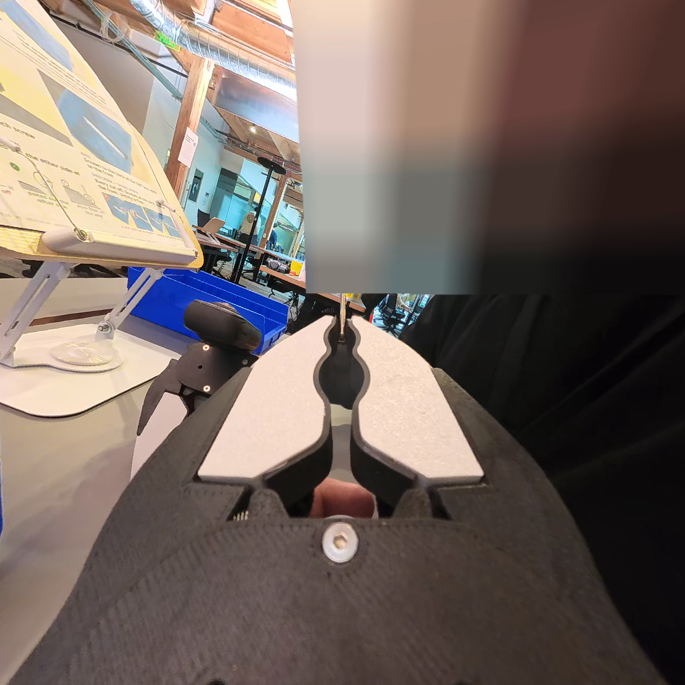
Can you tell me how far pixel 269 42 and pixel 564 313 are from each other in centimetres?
512.6

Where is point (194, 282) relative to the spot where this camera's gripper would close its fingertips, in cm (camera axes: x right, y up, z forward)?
(-38.4, 14.6, 60.2)

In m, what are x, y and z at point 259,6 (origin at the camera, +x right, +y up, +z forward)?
(-0.976, 3.972, 3.395)

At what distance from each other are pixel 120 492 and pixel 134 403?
0.134 meters

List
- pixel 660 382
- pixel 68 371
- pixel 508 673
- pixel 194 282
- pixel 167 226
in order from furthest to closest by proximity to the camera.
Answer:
pixel 194 282, pixel 167 226, pixel 68 371, pixel 660 382, pixel 508 673

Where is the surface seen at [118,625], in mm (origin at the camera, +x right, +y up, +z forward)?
(-31, -40, 40)

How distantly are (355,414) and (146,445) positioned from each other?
0.795 feet

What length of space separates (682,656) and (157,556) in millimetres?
264

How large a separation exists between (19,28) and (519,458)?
582mm

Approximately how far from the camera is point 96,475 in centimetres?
24.6

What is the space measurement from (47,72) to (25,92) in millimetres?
67

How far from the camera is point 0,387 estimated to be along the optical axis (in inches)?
11.32

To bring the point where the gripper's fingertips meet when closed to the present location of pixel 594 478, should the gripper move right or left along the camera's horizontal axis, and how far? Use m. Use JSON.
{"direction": "right", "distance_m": 0.174}

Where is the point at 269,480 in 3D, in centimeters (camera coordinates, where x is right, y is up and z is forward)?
(-1.6, -3.0, 6.3)

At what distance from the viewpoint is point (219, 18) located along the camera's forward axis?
3557 millimetres

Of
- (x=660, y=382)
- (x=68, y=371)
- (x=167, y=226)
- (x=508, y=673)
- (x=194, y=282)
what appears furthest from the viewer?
(x=194, y=282)

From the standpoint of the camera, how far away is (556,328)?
0.244 metres

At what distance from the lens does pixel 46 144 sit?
280mm

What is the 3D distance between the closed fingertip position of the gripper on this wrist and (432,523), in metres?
0.102

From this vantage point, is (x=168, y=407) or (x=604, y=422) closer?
(x=604, y=422)

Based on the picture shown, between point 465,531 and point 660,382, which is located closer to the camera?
point 465,531

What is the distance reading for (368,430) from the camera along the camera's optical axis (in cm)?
7.4

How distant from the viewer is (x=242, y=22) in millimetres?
3525

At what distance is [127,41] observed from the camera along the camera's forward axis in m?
3.984

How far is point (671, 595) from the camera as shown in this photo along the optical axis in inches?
6.10

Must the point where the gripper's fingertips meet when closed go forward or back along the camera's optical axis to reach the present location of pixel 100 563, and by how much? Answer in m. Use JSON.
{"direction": "back", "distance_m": 0.093}
